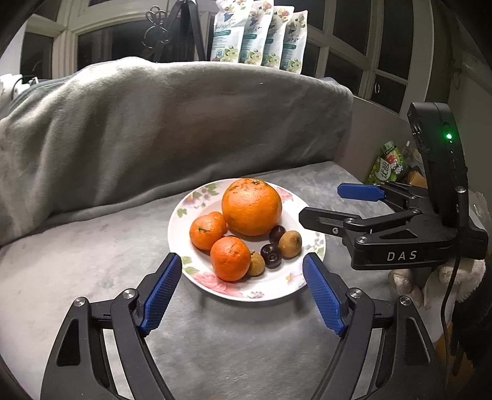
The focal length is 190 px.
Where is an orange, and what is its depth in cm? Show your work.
Pixel: (251, 204)
Edge pixels: (221, 206), (281, 206)
Span in the image = 281 - 221 = 60 px
Actual span ≈ 6.9 cm
Depth = focal length * actual span / span in the image = 190 * 6.9 / 60 = 21.9 cm
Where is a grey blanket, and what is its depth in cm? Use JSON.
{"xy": [127, 132], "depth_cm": 19.7}
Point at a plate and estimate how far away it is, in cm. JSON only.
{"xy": [282, 281], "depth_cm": 16.9}
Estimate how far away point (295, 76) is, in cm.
26.3
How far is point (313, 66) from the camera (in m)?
1.059
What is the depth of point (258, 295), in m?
0.150
